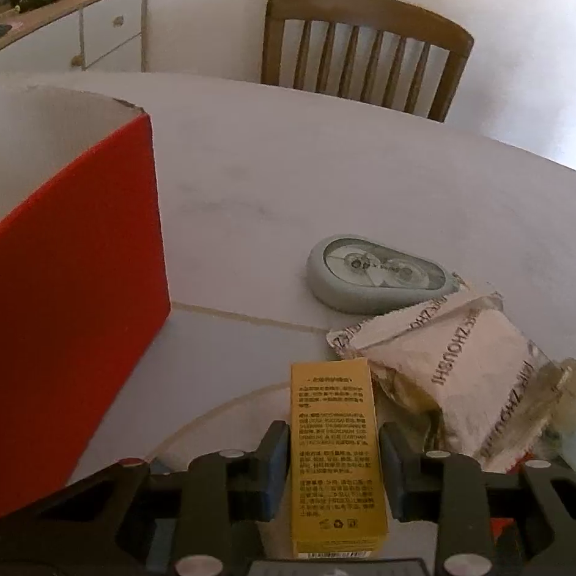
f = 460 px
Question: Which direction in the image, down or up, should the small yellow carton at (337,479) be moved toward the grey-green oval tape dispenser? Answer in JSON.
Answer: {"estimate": "up"}

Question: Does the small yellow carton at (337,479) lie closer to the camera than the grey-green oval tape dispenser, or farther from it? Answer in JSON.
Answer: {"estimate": "closer"}

